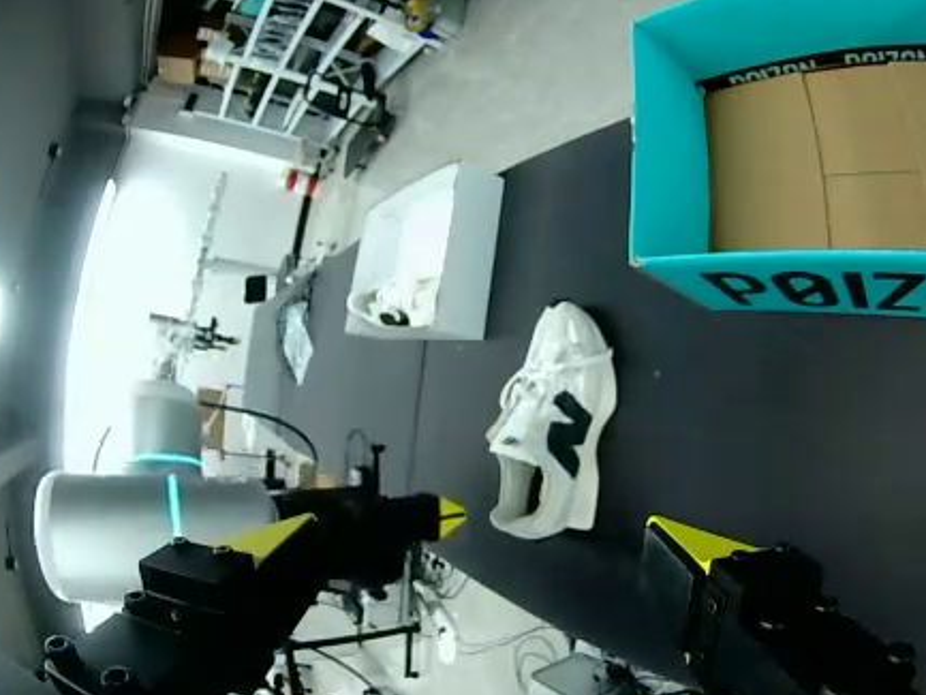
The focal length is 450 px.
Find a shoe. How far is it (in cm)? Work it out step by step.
Pixel: (559, 396)
Opposite edges: (529, 537), (572, 303)
Span in pixels = √((572 - 529)² + (537 - 303)²) = 238 px
Real span ≈ 27.9 cm
Distance from the camera = focal length · real span / span in pixels = 450 · 27.9 / 238 = 52.8 cm
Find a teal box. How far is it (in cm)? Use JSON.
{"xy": [698, 48], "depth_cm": 36.6}
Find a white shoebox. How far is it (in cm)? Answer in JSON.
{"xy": [430, 214], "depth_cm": 89.9}
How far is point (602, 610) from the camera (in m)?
0.489
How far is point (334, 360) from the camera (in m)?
1.300
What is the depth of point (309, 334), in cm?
156.3
